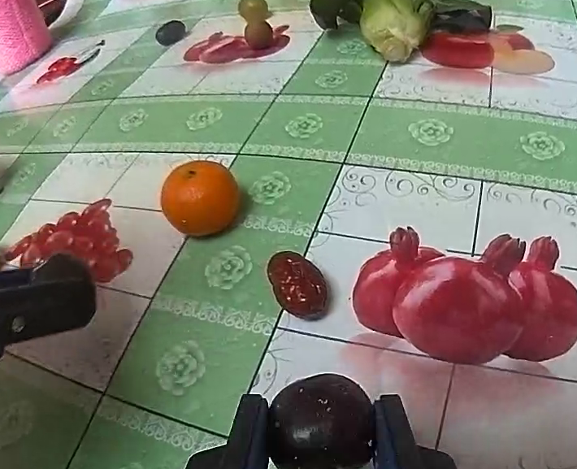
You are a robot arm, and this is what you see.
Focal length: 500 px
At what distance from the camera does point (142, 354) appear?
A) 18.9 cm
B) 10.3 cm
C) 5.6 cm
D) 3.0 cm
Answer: A
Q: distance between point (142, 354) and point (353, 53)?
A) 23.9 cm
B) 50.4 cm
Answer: A
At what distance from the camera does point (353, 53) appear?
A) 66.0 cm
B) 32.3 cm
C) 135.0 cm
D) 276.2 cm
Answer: B
